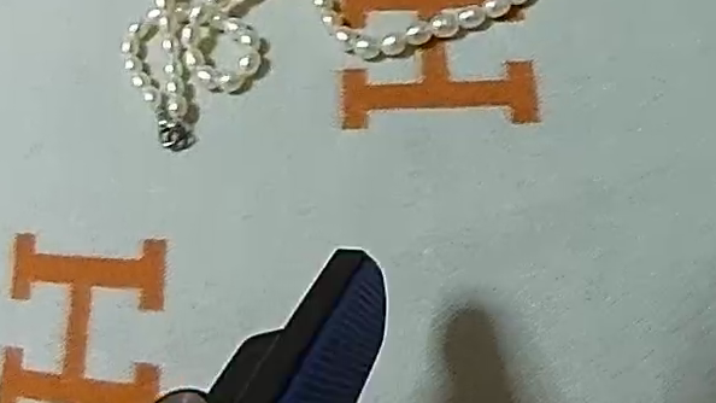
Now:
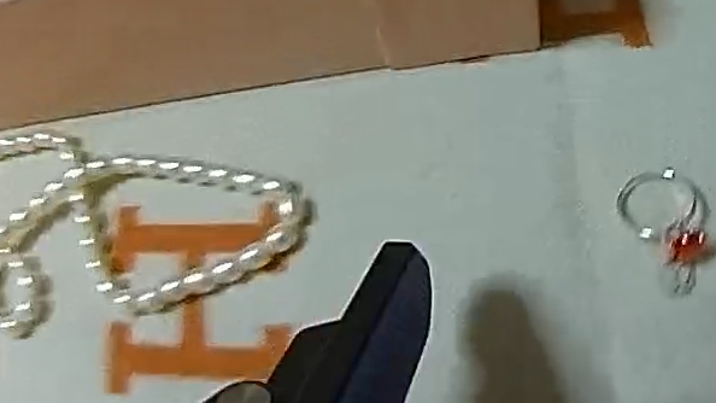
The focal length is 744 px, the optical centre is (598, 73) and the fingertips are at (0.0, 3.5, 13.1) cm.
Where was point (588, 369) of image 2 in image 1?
out of view
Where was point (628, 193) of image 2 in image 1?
out of view
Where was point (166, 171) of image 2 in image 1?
out of view
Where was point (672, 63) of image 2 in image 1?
out of view
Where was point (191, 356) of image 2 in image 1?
[434, 91]
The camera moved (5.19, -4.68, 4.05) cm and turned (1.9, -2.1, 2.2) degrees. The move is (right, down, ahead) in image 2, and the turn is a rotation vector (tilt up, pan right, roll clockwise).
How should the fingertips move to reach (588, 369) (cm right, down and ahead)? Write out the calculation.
Same point in image 1: out of view, so can't triangulate
Estimated depth ≈ 13.3 cm
Right of the camera ≈ -0.2 cm
Down from the camera ≈ 5.6 cm
Offset = (right, down, depth) - fingertips = (-0.2, 5.6, 13.3) - (0.0, 3.5, 13.1) = (-0.2, 2.1, 0.2) cm
Is that point where the fingertips would close? no
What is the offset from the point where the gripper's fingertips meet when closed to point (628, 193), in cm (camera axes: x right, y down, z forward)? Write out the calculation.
Same point in image 1: out of view, so can't triangulate
Estimated depth ≈ 15.4 cm
Right of the camera = (x - centre x) × depth / focal length = (628 - 598) × 15.4 / 744 = 0.6 cm
Down from the camera = (y - centre y) × depth / focal length = (193 - 73) × 15.4 / 744 = 2.5 cm
Offset = (right, down, depth) - fingertips = (0.6, 2.5, 15.4) - (0.0, 3.5, 13.1) = (0.6, -1.0, 2.3) cm
Is that point where the fingertips would close? no
